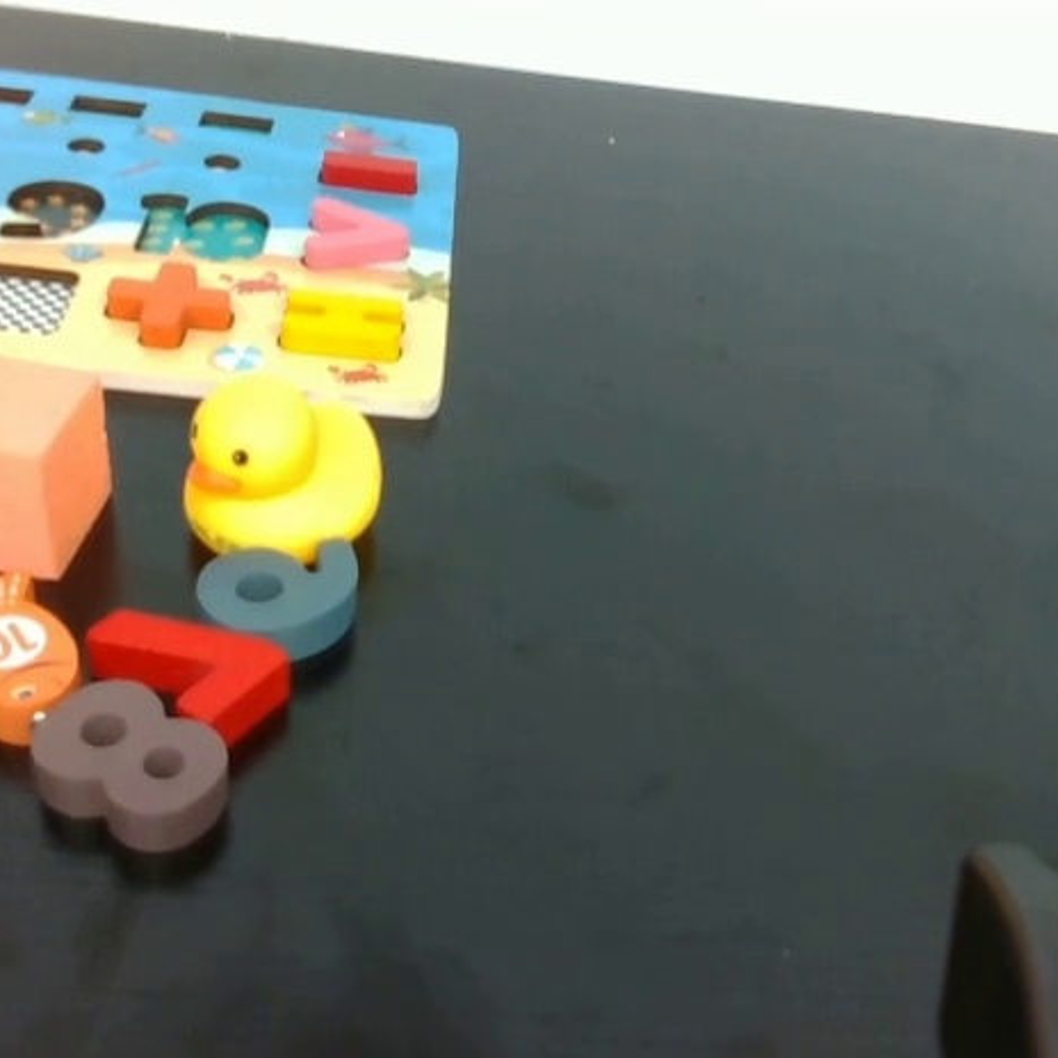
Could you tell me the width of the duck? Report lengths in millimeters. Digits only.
40
